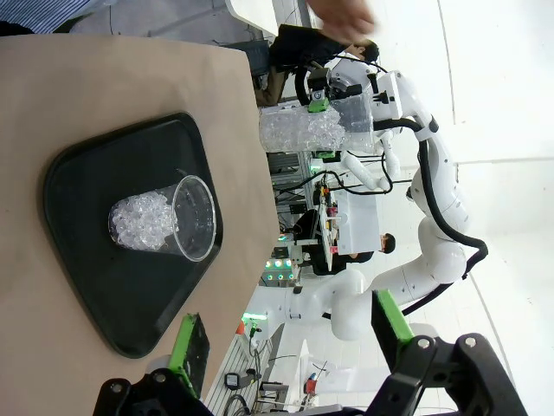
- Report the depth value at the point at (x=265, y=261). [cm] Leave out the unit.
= 89.1
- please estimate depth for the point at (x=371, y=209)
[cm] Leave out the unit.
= 268.9
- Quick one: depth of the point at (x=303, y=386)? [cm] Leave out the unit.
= 118.0
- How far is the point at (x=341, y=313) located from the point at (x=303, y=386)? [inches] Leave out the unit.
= 21.3
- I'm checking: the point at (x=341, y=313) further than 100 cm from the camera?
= No
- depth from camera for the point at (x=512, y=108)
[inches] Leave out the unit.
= 118.3
